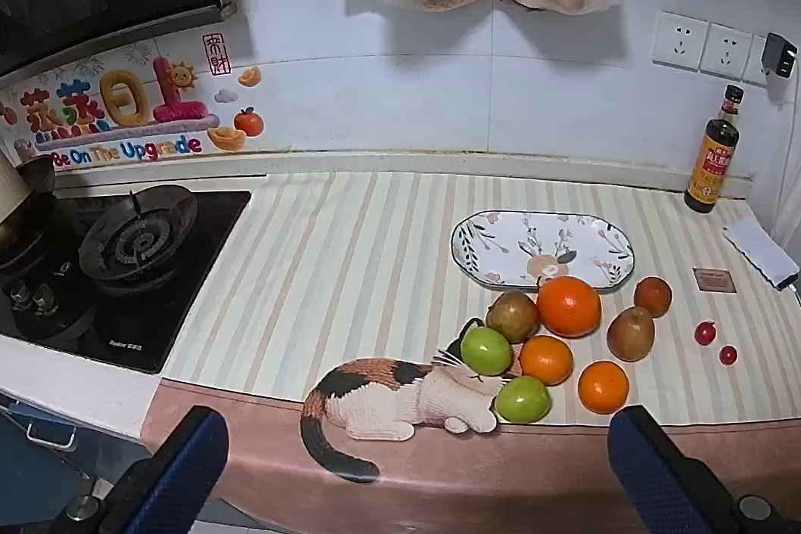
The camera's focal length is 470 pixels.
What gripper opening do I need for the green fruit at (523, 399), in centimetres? 6 centimetres
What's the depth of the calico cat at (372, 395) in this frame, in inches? 22 inches
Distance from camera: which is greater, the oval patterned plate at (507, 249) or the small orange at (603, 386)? the oval patterned plate
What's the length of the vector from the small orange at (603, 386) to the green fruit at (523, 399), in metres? 0.10 metres
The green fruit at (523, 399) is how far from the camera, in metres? 0.49 metres
